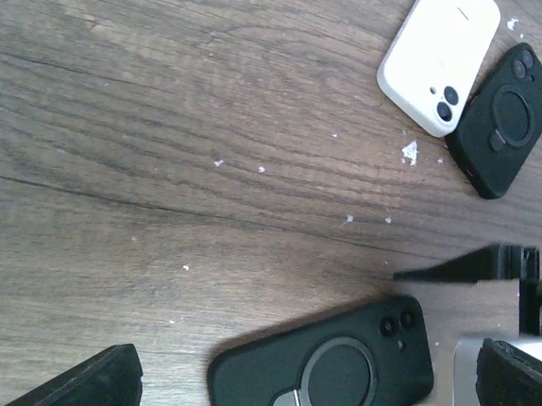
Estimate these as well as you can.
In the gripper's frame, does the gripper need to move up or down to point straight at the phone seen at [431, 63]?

Move up.

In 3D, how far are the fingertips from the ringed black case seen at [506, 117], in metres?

Looks like 0.313 meters.

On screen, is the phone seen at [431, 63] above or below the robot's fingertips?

In the picture, the phone seen at [431, 63] is above the robot's fingertips.

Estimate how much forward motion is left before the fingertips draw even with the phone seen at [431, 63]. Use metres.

0.237 meters forward.

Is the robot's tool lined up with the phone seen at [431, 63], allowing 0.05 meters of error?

No

